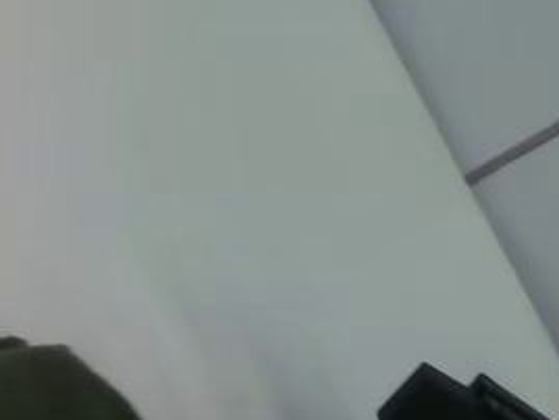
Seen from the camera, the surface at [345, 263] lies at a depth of 0.514 m.
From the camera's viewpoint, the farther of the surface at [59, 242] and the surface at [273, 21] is the surface at [273, 21].
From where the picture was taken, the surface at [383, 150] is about 0.614 m away.
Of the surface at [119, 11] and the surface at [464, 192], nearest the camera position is the surface at [119, 11].
